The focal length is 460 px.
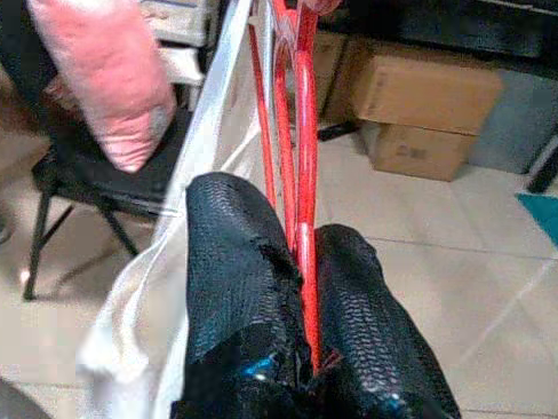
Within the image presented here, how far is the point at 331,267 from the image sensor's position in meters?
0.077

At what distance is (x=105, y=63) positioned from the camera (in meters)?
0.809

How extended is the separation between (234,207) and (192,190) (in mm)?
14

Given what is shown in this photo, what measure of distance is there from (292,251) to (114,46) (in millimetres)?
840

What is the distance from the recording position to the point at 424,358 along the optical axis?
6.4cm

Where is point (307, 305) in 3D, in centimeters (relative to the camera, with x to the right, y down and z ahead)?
(0.4, 1.5, 7.4)

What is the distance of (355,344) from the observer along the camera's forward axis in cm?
6.3

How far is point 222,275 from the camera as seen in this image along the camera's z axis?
2.64 inches

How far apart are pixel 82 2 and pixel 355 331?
841mm

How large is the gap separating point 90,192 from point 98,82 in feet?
0.686

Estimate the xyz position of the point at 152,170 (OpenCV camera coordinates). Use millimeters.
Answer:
(-265, -83, 951)

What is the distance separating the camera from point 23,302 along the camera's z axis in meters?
1.120

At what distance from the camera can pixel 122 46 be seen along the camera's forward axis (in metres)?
0.821

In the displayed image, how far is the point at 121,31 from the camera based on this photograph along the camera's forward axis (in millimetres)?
810

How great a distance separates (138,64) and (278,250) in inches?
34.60

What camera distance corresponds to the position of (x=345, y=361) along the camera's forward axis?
0.205ft

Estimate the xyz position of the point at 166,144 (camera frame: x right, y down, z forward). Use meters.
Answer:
(-0.255, -0.146, 1.025)

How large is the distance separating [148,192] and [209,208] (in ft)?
2.814
